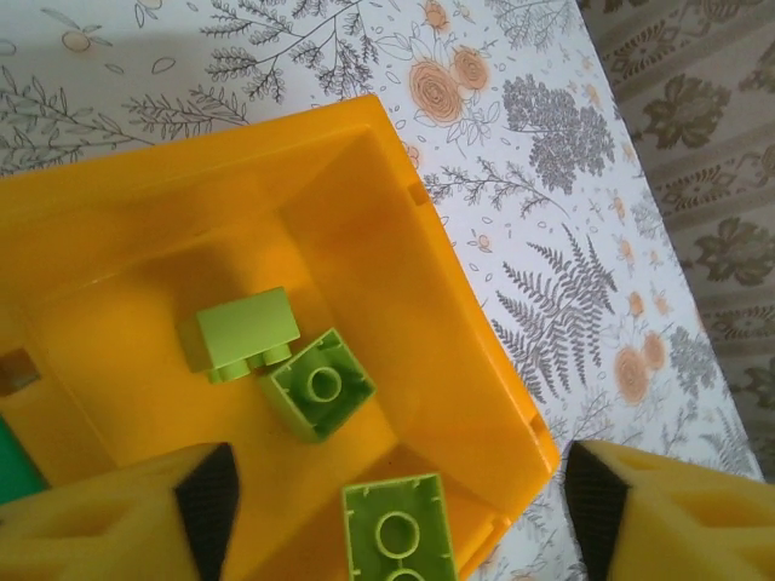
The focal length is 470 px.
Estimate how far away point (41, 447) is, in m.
0.09
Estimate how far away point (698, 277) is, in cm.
47.2
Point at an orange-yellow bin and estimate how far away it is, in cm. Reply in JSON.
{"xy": [310, 205], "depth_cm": 18.0}
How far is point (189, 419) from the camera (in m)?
0.17
